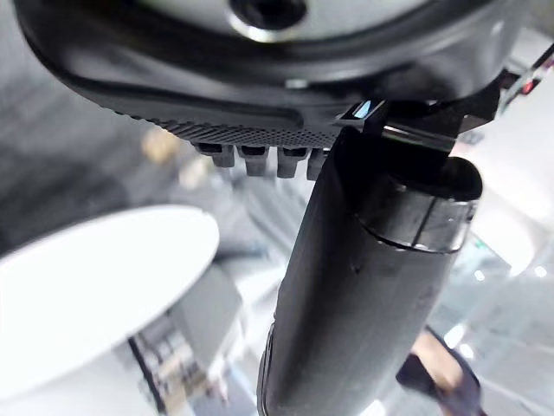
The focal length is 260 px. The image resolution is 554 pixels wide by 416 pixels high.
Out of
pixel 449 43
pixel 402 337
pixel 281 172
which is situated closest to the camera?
pixel 449 43

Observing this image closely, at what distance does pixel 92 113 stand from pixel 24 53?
208 mm

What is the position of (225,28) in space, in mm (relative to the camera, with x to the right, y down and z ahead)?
(-9, -29, 38)

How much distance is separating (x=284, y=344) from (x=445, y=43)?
0.239 ft

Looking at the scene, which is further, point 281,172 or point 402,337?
point 281,172

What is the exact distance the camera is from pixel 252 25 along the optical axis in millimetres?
37

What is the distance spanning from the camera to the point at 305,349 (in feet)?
0.216

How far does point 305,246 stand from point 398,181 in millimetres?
27

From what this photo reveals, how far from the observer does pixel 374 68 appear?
0.040 metres

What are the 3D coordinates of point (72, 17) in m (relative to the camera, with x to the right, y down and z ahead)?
(-0.030, -0.029, 0.036)

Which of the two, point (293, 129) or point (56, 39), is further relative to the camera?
point (293, 129)

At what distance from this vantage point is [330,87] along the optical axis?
1.74 inches

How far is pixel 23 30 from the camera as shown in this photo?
39 mm

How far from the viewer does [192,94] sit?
47 millimetres

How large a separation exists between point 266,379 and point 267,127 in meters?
0.076

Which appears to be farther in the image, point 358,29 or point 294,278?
point 294,278

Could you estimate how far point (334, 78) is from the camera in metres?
0.042

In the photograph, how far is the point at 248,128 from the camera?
71mm

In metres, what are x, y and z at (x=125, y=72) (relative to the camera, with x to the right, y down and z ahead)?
(-0.027, -0.025, 0.043)

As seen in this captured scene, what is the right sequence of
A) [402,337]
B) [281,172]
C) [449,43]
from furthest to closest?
[281,172], [402,337], [449,43]

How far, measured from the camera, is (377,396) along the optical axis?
0.067 m
